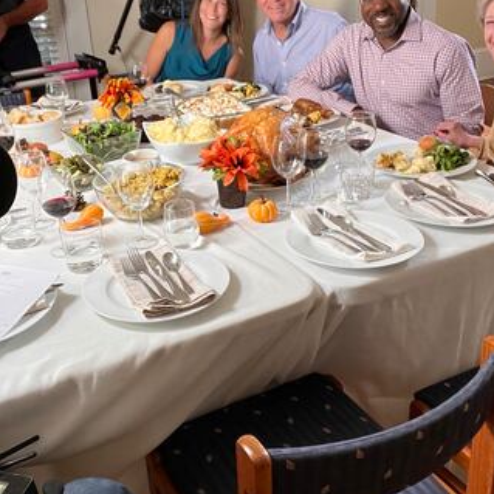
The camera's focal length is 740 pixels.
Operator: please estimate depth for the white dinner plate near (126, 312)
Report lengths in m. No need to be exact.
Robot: 1.15m
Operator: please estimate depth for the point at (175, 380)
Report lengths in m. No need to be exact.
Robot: 1.12m
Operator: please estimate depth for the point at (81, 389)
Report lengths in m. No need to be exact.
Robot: 1.06m
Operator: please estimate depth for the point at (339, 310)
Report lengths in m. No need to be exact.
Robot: 1.21m
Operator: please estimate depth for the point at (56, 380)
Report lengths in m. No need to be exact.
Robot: 1.05m
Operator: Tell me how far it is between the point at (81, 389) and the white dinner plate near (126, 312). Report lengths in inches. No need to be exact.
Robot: 6in
